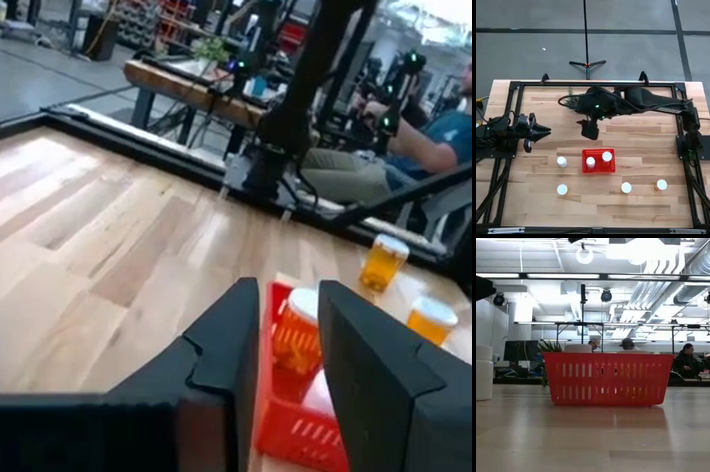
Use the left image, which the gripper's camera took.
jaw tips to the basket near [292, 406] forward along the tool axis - 14.0 cm
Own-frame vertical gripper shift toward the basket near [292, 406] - down
